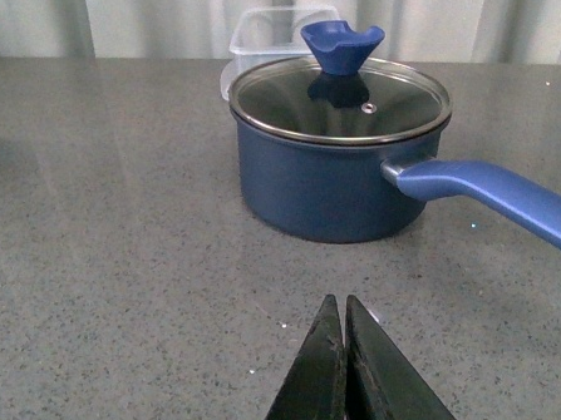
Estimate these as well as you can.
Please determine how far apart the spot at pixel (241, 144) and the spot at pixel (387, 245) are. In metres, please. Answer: 0.134 metres
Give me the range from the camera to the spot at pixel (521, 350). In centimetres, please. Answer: 29.2 centimetres
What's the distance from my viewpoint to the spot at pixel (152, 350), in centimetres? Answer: 29.6 centimetres
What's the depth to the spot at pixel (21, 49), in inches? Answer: 30.2 inches
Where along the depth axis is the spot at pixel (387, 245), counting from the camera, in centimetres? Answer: 37.6 centimetres
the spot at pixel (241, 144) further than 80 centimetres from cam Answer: no
